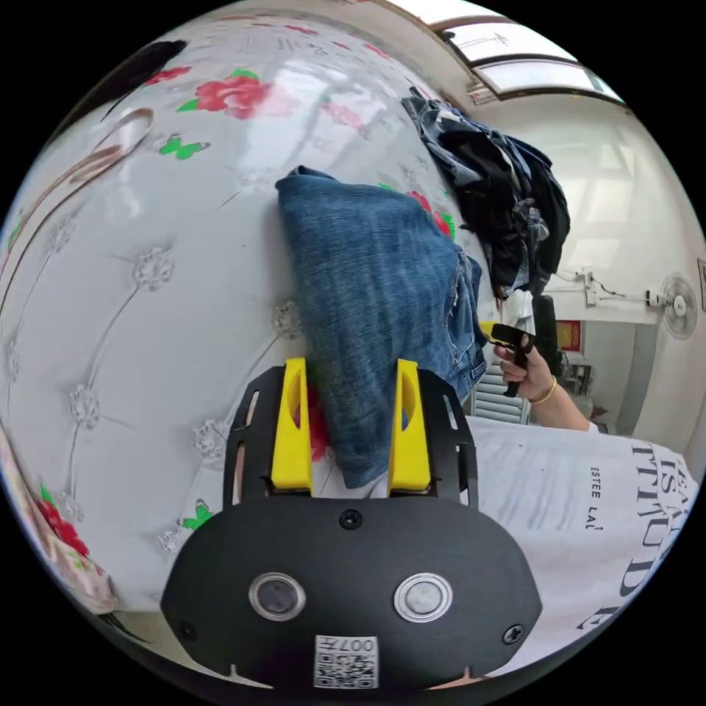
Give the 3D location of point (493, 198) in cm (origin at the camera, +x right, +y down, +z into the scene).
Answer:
(45.6, -52.7, 46.6)

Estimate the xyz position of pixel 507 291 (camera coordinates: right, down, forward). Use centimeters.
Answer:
(58.7, -26.0, 64.7)

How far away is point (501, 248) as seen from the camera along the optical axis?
60.2 centimetres

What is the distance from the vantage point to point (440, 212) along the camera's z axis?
40.2 centimetres

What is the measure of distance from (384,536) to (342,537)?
11 mm

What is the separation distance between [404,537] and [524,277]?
3.470ft

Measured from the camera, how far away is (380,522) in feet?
0.150

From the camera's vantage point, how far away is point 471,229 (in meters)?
0.530

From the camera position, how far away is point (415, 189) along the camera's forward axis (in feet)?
1.130

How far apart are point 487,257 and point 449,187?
306 mm

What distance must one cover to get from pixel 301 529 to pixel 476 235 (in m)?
0.840

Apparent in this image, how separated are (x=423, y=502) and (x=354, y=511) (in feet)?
0.066

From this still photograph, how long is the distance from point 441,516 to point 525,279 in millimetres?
1054

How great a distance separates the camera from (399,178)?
312mm

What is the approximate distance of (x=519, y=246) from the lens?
22.84 inches

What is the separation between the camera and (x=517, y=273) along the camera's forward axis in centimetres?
65.9

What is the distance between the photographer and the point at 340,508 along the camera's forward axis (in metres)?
0.049

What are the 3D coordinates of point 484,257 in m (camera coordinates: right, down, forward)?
(0.473, -0.372, 0.616)
